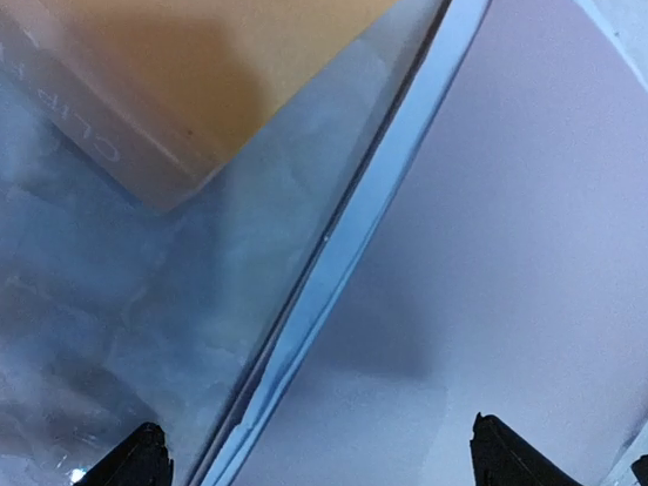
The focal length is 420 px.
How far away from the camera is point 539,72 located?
10.0 cm

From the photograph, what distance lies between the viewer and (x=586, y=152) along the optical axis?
0.114 m

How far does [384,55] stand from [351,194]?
0.032 metres

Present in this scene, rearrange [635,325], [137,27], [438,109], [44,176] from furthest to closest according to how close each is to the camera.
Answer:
[635,325] > [438,109] > [44,176] > [137,27]

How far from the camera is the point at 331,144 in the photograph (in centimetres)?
8.7

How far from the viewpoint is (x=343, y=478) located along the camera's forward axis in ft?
0.397

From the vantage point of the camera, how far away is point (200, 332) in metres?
0.090

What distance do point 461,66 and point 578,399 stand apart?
158 millimetres

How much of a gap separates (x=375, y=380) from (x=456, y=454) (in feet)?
0.198

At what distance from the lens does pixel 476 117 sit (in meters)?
0.097

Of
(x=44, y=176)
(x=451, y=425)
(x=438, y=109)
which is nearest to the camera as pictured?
(x=44, y=176)

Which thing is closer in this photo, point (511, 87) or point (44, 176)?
point (44, 176)

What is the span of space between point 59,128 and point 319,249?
61mm

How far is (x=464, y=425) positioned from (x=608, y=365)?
9.2 cm

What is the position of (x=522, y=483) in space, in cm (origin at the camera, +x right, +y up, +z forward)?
(4.0, -4.8, 6.6)

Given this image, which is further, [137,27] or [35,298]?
[35,298]

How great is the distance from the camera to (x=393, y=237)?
99 mm

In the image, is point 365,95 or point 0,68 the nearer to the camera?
point 0,68

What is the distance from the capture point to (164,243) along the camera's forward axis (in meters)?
0.081

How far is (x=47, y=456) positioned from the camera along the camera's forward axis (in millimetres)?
86

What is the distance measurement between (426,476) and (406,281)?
0.279 ft

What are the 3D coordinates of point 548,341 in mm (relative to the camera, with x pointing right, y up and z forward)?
(83, -36, 135)

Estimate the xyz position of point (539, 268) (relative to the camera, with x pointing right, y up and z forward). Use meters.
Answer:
(0.069, -0.008, 0.121)
